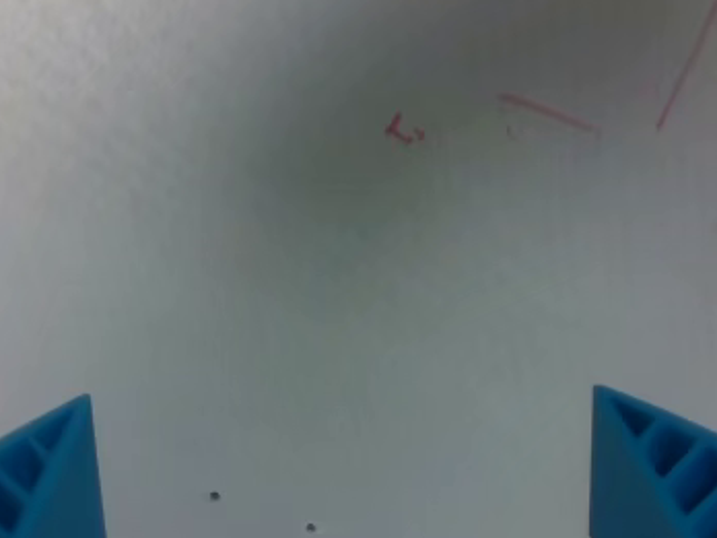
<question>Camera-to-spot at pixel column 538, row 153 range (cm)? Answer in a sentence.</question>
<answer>From the lens, the spot at pixel column 538, row 153 is about 31.0 centimeters away.</answer>
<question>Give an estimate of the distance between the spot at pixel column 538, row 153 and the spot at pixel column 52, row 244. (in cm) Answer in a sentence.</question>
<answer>Measured point to point, the spot at pixel column 538, row 153 and the spot at pixel column 52, row 244 are 12.4 centimeters apart.</answer>
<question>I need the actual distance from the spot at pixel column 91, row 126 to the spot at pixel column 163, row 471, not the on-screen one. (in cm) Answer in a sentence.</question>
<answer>In the real scene, the spot at pixel column 91, row 126 and the spot at pixel column 163, row 471 are separated by 9.8 centimeters, point to point.</answer>
